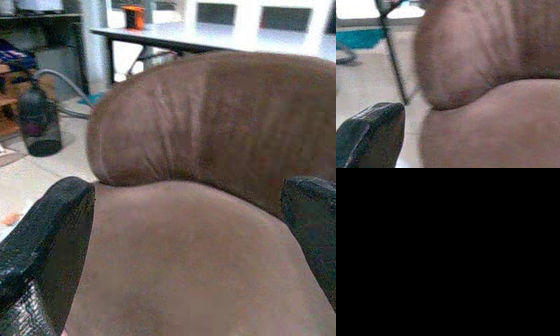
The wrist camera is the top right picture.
Depth comparison between the point at <482, 37> and the point at <489, 158>: which is farther? Use a full sentence. For the point at <482, 37> versus the point at <489, 158>, the deeper object is the point at <482, 37>.
Depth comparison between the point at <432, 130> and the point at <389, 126>: which is farther? Use a full sentence. For the point at <432, 130> versus the point at <389, 126>, the deeper object is the point at <432, 130>.
If I'm looking through this camera, how far away is the point at <434, 128>? Use a full sentence. The distance from the camera to the point at <434, 128> is 746 millimetres.
Where along the depth axis is the point at <447, 51>, counting from the camera? Use a full sentence. The distance from the camera to the point at <447, 51> is 734 millimetres.
Quick one: depth of the point at <481, 91>? Use a full sentence. The camera's distance to the point at <481, 91> comes out to 819 millimetres.
